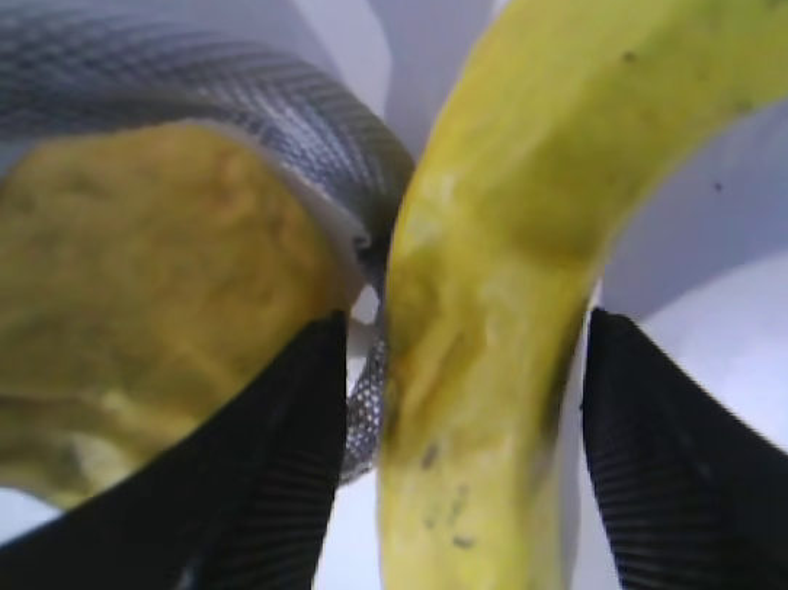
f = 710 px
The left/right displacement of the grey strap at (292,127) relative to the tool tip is 1.2 inches left.
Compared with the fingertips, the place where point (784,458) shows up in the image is lower.
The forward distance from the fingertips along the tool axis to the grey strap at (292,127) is 1.1 inches.
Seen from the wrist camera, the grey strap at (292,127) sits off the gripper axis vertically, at 1.3 inches up.
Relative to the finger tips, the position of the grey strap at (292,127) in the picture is higher.
